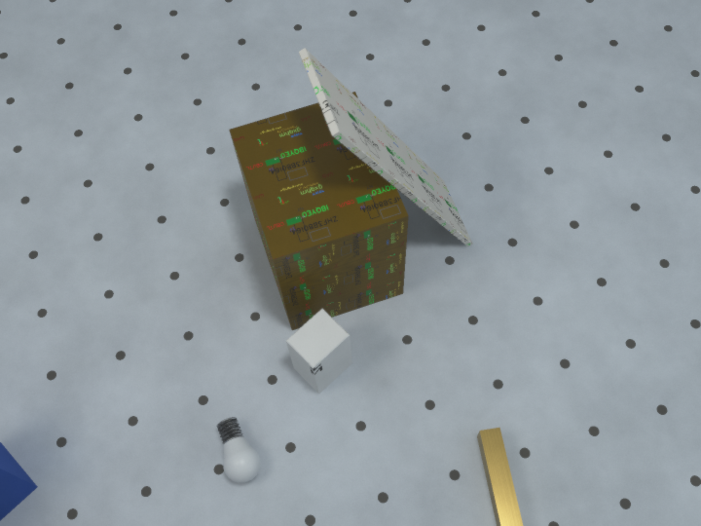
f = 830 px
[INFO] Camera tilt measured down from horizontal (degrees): 65
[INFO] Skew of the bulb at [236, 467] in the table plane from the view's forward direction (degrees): 19
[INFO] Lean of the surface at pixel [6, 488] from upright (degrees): 0
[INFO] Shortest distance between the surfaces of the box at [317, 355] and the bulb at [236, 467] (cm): 6
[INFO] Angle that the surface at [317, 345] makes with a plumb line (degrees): 90
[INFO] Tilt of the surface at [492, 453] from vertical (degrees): 90
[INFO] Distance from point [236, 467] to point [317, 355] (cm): 10
